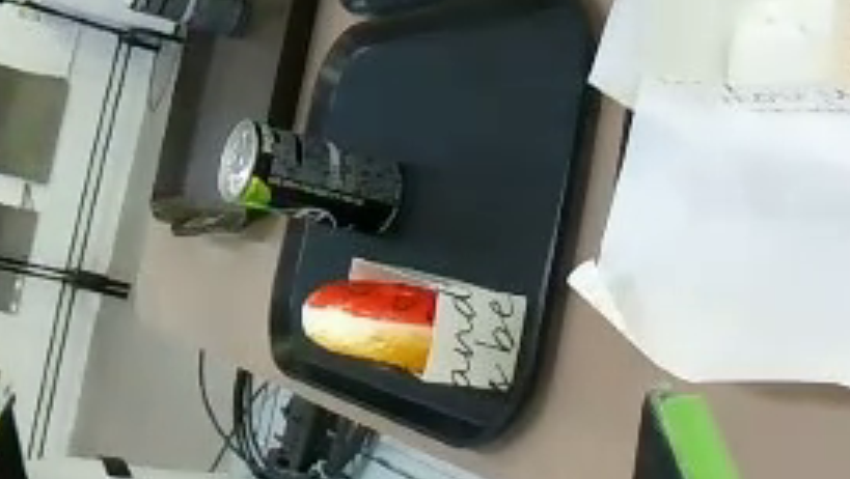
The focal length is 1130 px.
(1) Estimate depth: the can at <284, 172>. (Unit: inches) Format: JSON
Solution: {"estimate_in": 27.1}
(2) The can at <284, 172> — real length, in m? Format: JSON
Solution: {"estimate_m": 0.121}
